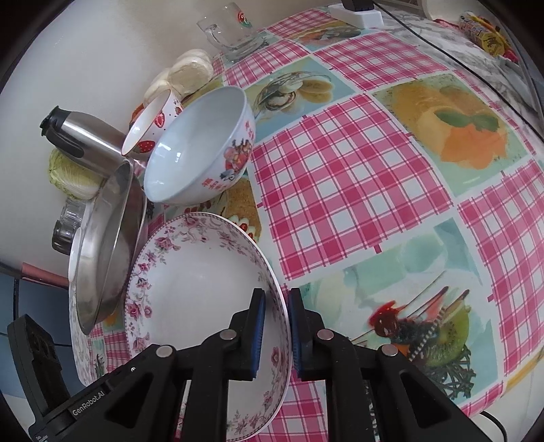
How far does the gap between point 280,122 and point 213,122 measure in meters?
0.06

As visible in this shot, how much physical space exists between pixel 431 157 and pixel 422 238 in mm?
59

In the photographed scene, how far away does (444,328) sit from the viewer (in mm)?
81

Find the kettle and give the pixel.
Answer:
(85, 139)

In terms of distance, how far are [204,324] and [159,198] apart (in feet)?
0.35

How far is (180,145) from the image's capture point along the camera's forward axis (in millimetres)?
179

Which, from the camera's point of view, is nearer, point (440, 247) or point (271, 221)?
point (440, 247)

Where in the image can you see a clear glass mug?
[235, 30]

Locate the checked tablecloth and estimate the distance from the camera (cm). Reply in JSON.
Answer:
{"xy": [357, 177], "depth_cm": 12.8}

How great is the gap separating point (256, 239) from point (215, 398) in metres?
0.12

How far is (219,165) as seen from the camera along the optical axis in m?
0.12

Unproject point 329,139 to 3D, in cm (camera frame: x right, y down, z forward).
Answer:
(4.2, -7.8, 14.5)

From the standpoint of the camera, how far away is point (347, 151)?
136 mm

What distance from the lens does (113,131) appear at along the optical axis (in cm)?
34.9

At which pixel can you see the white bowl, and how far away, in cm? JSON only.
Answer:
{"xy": [201, 143], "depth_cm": 17.7}

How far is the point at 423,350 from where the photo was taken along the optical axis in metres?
0.08

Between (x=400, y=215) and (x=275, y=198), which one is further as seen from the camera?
(x=275, y=198)

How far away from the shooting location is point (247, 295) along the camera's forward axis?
0.14 meters

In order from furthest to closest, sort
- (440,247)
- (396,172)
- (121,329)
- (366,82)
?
(121,329) → (366,82) → (396,172) → (440,247)

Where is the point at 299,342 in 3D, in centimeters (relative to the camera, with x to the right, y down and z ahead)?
(0.9, 4.1, 7.6)

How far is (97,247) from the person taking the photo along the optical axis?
0.849ft
